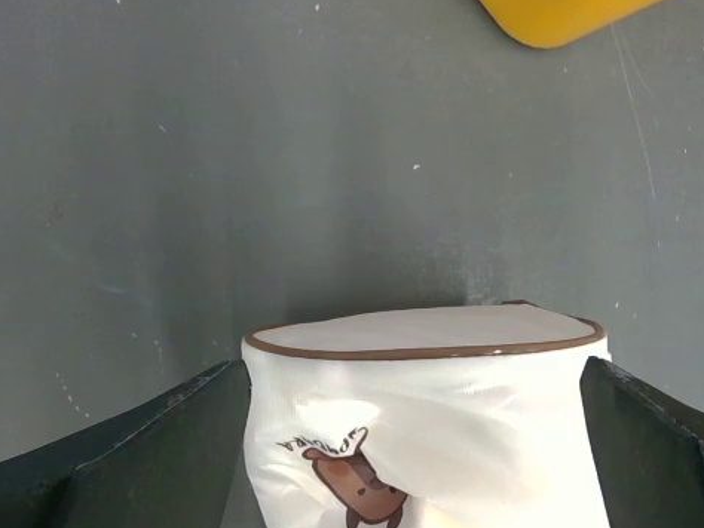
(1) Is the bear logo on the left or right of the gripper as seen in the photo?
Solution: Left
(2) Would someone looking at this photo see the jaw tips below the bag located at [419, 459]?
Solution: No
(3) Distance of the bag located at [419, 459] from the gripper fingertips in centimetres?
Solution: 9.2 centimetres
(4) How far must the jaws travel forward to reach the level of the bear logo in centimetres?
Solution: 1.1 centimetres
